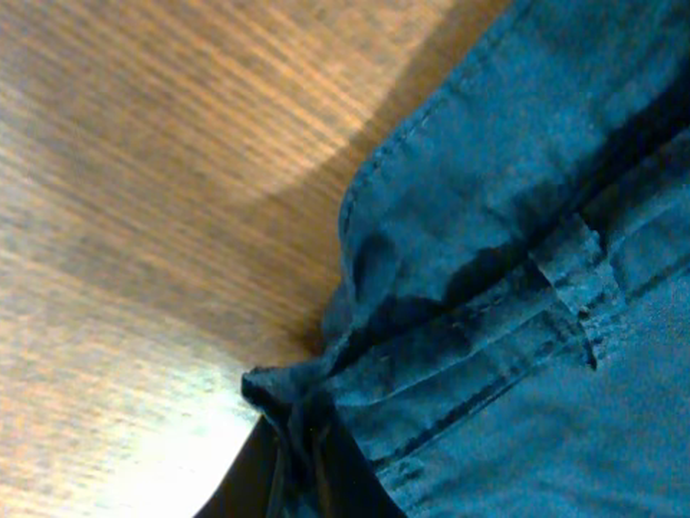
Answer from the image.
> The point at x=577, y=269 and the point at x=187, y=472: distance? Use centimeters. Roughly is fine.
10cm
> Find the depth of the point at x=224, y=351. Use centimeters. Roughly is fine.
10cm, roughly.
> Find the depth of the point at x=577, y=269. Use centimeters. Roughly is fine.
10cm or so.
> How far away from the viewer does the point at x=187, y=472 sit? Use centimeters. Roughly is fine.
11cm.
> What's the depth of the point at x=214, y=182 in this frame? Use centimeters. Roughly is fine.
The depth is 9cm.
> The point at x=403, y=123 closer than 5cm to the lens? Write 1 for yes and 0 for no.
0
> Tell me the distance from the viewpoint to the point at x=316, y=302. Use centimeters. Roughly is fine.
Its depth is about 10cm.
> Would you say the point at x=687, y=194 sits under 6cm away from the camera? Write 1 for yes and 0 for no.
0
